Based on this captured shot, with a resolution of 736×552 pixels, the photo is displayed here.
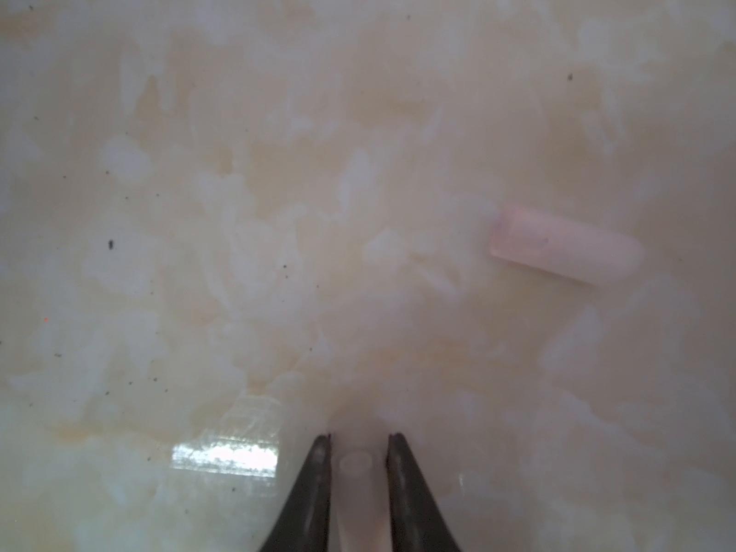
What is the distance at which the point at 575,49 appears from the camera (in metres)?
0.10

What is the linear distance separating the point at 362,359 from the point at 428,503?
0.04m

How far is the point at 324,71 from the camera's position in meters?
0.10

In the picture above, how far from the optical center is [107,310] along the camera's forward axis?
3.86 inches

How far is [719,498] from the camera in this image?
0.10 meters

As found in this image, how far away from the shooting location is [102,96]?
10.0cm

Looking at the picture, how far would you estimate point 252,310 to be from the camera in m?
0.10

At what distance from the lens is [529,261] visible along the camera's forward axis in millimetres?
99

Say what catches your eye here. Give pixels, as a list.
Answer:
- tiny clear plastic cap [355,466]

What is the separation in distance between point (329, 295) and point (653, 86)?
0.392ft

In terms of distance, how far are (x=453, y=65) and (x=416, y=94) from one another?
15mm

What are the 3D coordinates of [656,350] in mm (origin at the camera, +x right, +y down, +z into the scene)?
(89, 22, 99)

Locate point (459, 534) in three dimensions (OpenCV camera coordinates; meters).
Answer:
(0.029, 0.076, 0.097)

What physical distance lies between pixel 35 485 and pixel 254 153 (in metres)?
0.12

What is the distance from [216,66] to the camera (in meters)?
0.10
